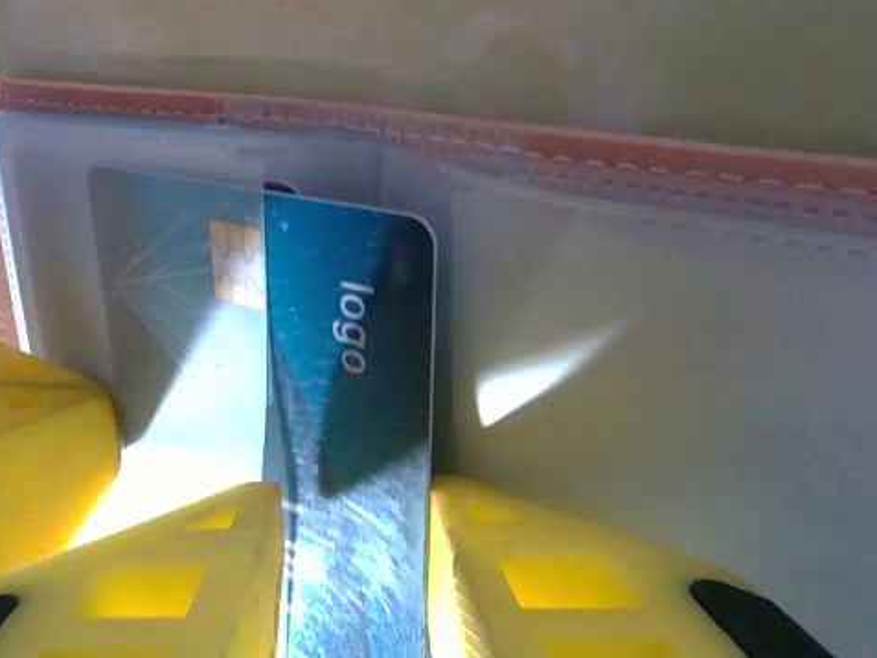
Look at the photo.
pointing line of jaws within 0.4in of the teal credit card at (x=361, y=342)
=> nope
